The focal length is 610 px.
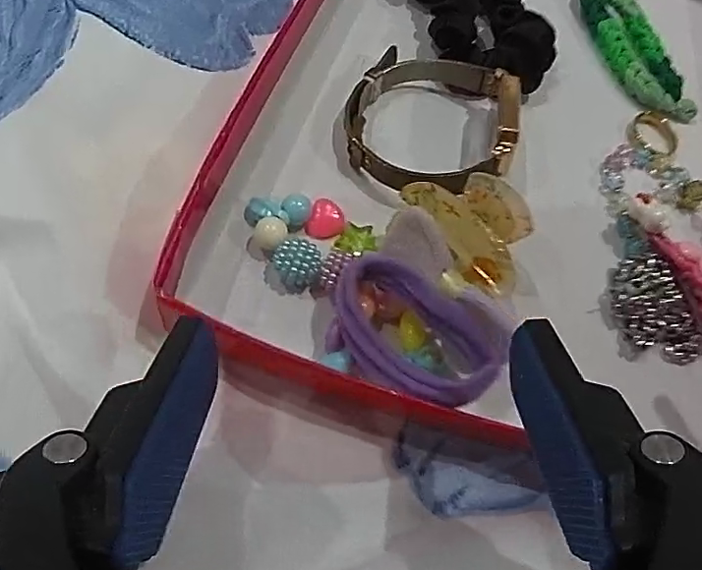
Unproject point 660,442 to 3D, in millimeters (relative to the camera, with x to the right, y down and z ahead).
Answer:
(45, 25, 79)

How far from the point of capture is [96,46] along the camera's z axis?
176 mm

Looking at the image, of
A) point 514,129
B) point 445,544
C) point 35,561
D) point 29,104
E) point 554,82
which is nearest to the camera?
point 35,561

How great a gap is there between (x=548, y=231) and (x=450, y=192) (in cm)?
4.0

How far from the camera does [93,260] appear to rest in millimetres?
156

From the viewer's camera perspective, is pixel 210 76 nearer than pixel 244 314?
No

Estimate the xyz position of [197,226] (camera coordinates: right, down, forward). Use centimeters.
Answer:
(-4.2, -1.5, 16.0)

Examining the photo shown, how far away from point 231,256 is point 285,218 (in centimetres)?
2.0

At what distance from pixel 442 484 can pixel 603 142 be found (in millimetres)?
152

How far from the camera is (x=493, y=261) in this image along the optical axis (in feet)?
0.544

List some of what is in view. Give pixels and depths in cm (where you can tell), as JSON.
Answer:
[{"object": "green woven band", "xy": [633, 46]}, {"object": "red-rimmed shallow box", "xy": [284, 79], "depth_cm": 19.3}, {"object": "watch", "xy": [441, 129], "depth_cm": 20.9}, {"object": "black scrunchie", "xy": [476, 7], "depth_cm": 21.6}, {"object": "purple hair tie", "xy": [415, 331]}, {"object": "chain", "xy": [671, 297]}]

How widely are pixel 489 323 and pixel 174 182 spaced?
9.7cm

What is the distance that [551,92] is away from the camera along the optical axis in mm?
230

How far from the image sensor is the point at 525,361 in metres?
0.110

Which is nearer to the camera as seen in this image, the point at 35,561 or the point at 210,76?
the point at 35,561

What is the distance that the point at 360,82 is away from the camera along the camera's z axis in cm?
20.1

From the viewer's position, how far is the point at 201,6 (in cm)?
19.5

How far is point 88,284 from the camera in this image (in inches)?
6.07
